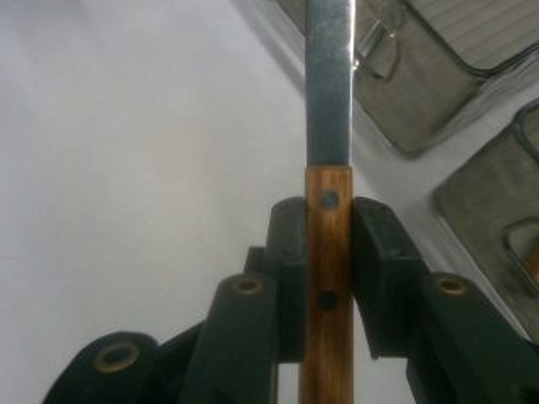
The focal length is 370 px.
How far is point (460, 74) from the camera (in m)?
0.137
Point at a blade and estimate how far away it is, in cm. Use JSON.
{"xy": [329, 83], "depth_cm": 8.9}
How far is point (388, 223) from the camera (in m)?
0.082
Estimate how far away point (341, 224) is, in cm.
8.7
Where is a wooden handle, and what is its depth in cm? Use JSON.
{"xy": [327, 253], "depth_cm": 8.7}
